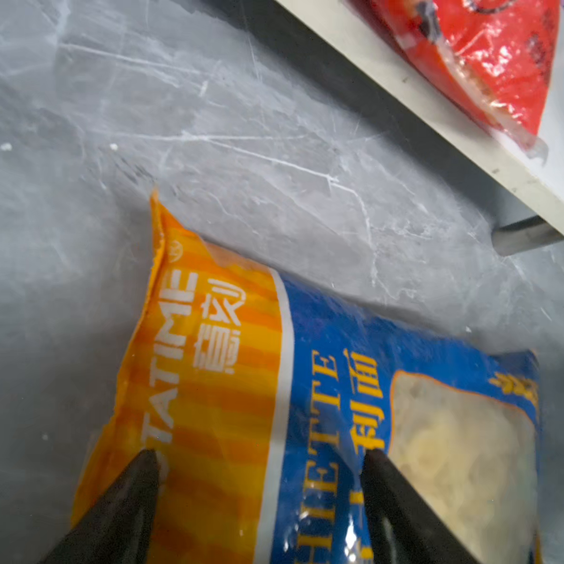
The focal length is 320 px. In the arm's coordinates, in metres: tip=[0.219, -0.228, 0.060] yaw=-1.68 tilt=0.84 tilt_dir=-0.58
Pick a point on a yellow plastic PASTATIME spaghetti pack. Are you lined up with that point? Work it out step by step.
Yellow plastic PASTATIME spaghetti pack: at (271, 381)
Going straight down, the gripper lands at: (261, 470)
Offset right in the picture ≈ 0.004 m
Offset up in the picture ≈ 0.024 m
Picture right, in the arm's axes = (cos(yaw), sin(yaw)) = (cos(-1.68), sin(-1.68)) = (-0.109, -0.994)
Picture up, in the arm's axes = (-sin(yaw), cos(yaw)) = (0.994, -0.109)
Move = offset right * picture right + offset up * picture up = 0.004 * (-0.109, -0.994) + 0.024 * (0.994, -0.109) = (0.023, -0.007) m
Target = tip + move = (0.219, -0.228) + (0.023, -0.007) = (0.242, -0.235) m
Length of the move = sqrt(0.023^2 + (-0.007)^2) = 0.024 m
Lined up (within 0.02 m)? 0.024 >= 0.02, so no
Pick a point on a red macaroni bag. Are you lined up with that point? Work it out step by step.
Red macaroni bag: at (479, 46)
Going straight down, the gripper lands at: (261, 470)
Offset right in the picture ≈ 0.076 m
Offset up in the picture ≈ 0.145 m
Picture right, in the arm's axes = (cos(yaw), sin(yaw)) = (cos(-1.68), sin(-1.68)) = (-0.109, -0.994)
Picture up, in the arm's axes = (-sin(yaw), cos(yaw)) = (0.994, -0.109)
Move = offset right * picture right + offset up * picture up = 0.076 * (-0.109, -0.994) + 0.145 * (0.994, -0.109) = (0.136, -0.091) m
Target = tip + move = (0.219, -0.228) + (0.136, -0.091) = (0.355, -0.319) m
Length of the move = sqrt(0.136^2 + (-0.091)^2) = 0.164 m
Lined up (within 0.02 m)? 0.164 >= 0.02, so no
